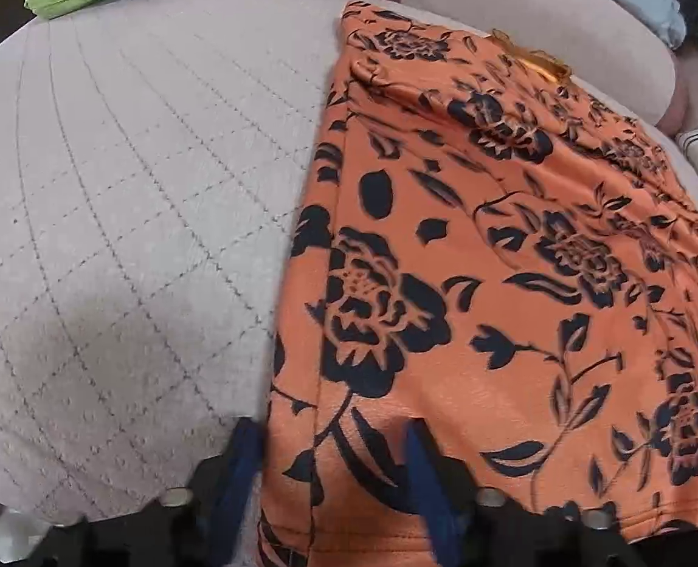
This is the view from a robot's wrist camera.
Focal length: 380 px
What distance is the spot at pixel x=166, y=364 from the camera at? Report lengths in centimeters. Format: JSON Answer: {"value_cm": 11.5}
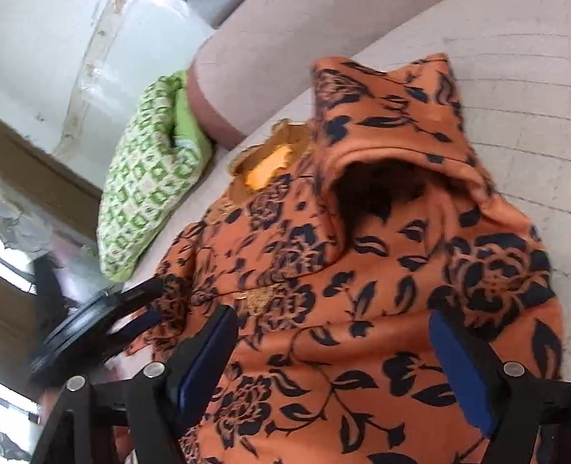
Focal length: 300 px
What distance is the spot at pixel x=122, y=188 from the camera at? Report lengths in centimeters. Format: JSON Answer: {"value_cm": 62.3}
